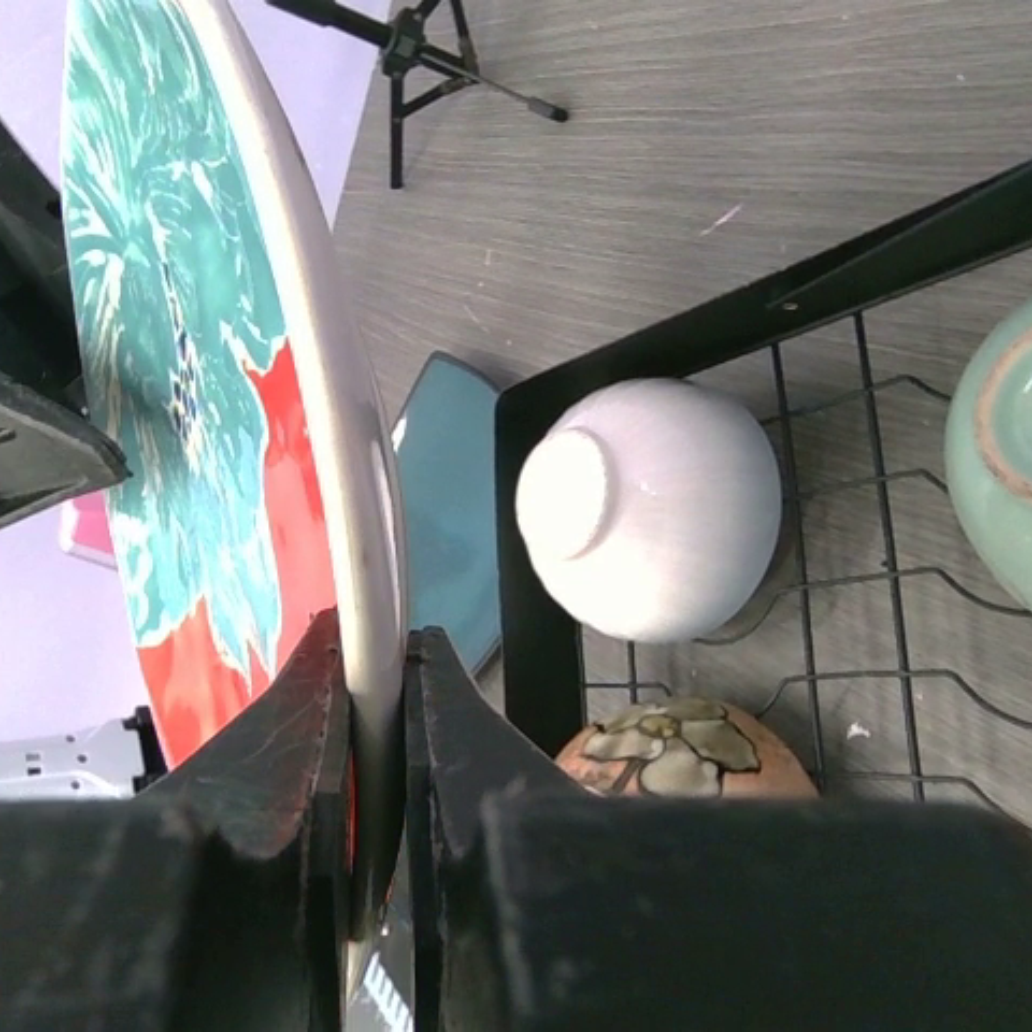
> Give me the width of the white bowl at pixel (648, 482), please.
approx. 103 millimeters
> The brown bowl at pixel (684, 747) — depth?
approx. 343 millimeters
